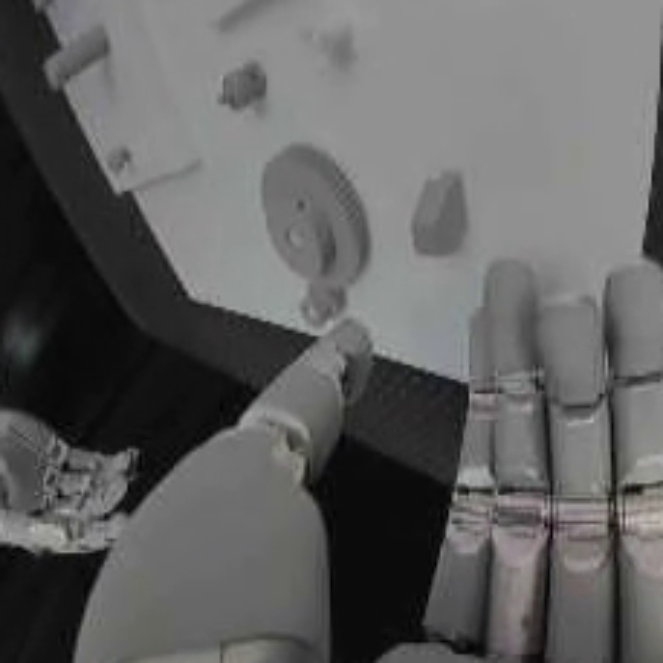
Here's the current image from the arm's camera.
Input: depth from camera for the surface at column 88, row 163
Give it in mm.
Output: Looks like 394mm.
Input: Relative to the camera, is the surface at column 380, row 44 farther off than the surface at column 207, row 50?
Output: No.
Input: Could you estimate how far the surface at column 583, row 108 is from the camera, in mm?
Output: Estimated at 93mm.
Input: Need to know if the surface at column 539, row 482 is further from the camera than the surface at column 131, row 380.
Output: No.
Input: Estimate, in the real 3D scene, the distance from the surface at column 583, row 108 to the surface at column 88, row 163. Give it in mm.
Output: I get 464mm.
